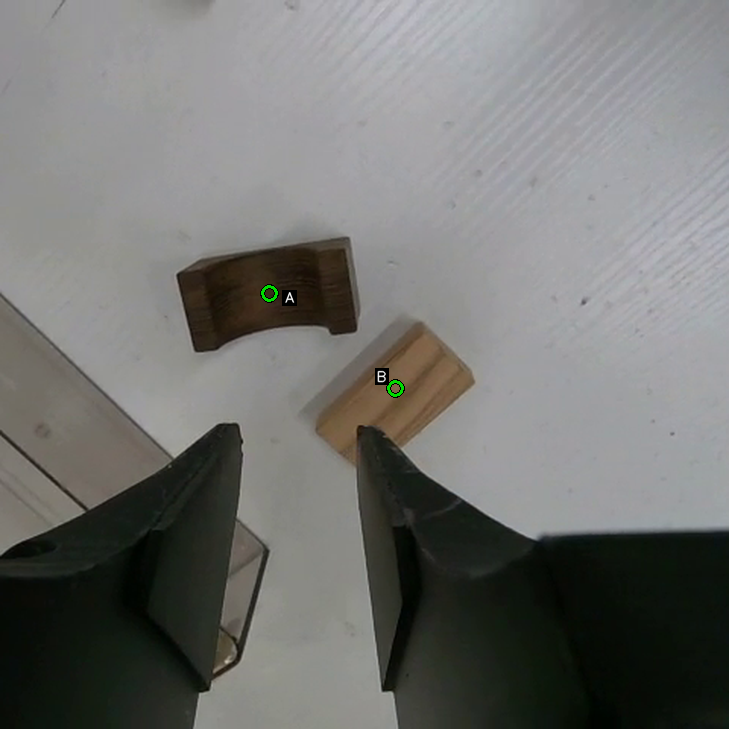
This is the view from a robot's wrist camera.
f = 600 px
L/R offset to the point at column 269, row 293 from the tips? Left 1.1 cm.
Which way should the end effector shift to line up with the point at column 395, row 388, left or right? Right.
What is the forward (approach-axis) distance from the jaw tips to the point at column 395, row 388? Approx. 5.7 cm.
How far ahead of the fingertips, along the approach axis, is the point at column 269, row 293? Approx. 8.0 cm.
